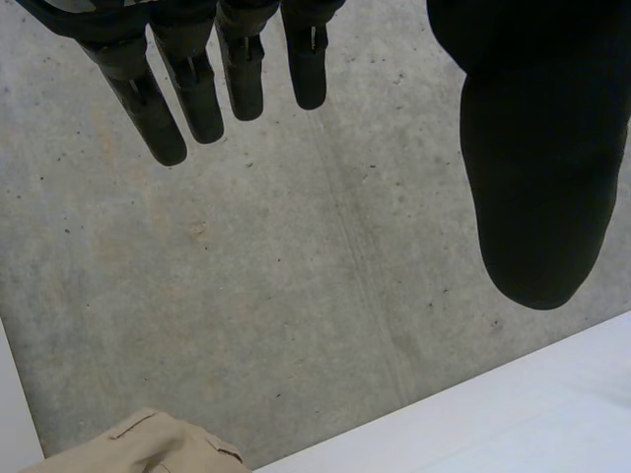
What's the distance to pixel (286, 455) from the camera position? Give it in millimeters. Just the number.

646

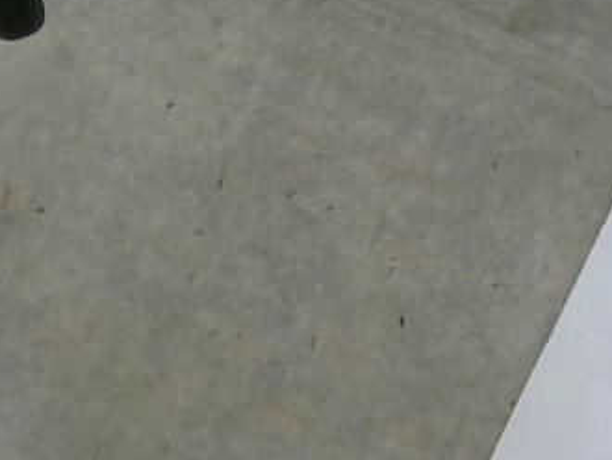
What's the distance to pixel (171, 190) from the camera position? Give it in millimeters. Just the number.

527

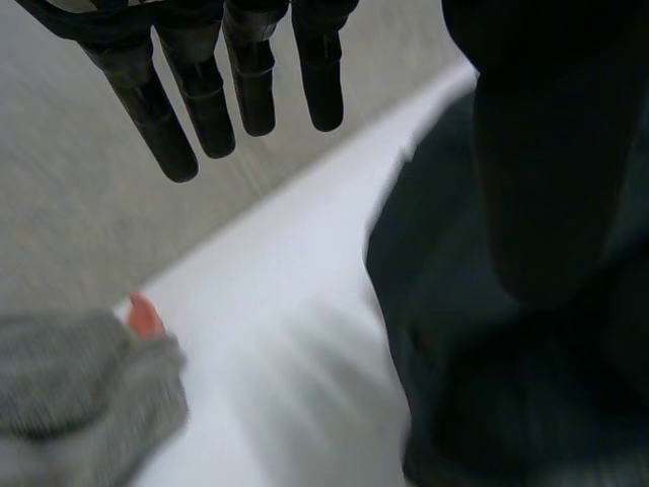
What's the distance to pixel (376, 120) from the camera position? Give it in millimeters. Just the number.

782

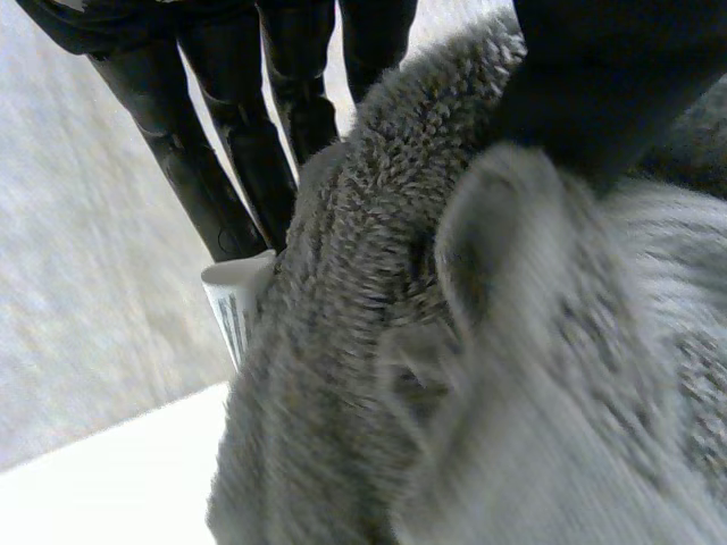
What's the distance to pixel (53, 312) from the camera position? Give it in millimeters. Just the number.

536

